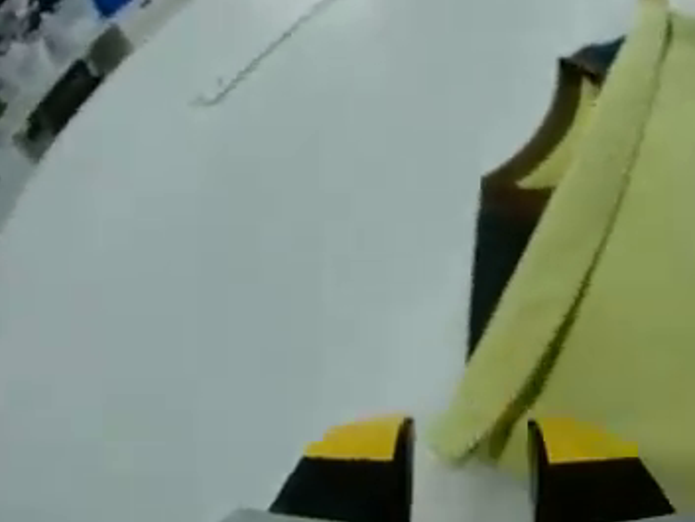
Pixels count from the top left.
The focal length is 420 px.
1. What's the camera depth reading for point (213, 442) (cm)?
22.0 cm
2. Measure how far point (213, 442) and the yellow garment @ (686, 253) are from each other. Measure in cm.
27.5 cm
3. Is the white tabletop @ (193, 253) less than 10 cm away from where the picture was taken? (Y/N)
N
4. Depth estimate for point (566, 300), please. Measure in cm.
17.1 cm
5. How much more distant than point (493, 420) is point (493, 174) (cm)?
6.8 cm
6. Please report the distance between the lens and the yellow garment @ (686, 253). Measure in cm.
15.3 cm
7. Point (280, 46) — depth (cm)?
43.3 cm
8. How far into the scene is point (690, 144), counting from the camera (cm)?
17.6 cm
